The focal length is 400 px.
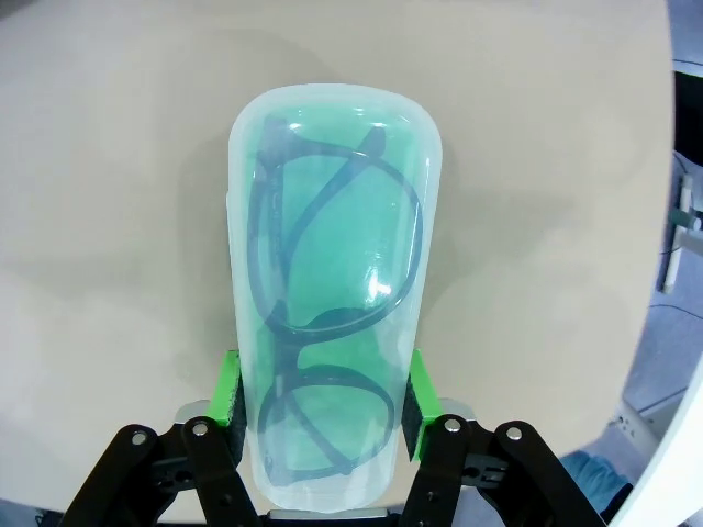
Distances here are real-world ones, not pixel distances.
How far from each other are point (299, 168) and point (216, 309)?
0.293 ft

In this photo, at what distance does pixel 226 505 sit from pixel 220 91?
0.13 m

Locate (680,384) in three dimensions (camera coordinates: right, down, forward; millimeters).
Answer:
(1901, 657, 1658)

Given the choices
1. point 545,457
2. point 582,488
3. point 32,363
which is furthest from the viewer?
point 582,488

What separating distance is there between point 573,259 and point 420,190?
119 mm

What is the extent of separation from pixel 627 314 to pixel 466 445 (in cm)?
17.6

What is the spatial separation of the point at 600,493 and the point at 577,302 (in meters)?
1.26

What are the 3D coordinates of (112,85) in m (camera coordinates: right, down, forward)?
(-0.092, -0.072, 0.121)

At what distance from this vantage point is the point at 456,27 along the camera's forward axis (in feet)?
0.42

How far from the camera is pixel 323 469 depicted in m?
0.13

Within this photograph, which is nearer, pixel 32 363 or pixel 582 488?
pixel 32 363

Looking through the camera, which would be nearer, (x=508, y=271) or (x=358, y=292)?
(x=358, y=292)

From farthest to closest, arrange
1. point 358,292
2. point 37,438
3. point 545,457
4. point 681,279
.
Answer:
point 681,279 → point 37,438 → point 358,292 → point 545,457

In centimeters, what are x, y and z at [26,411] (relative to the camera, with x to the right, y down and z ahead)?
(-20.2, 8.7, 17.5)

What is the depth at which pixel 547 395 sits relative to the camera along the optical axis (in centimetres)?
21.5

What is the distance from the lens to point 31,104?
0.12m

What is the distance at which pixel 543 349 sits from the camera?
7.82 inches

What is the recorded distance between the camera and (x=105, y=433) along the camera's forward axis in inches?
7.32

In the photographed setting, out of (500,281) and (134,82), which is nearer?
(134,82)

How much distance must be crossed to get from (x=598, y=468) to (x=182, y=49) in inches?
58.00

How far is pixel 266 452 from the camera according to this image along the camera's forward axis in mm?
126

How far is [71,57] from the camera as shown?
0.11 m

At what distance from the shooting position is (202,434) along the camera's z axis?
95 millimetres
